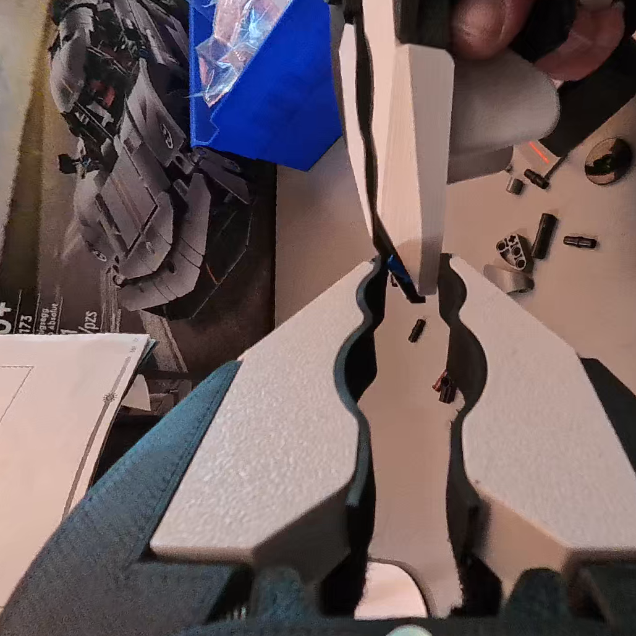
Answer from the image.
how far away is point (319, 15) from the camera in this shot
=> 32.8 centimetres
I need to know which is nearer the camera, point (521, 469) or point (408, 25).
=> point (521, 469)
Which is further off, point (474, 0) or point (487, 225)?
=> point (487, 225)
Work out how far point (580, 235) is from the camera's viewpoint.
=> 23.0 centimetres
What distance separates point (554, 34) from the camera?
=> 13.3 centimetres
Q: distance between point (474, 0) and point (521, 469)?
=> 11.9 centimetres
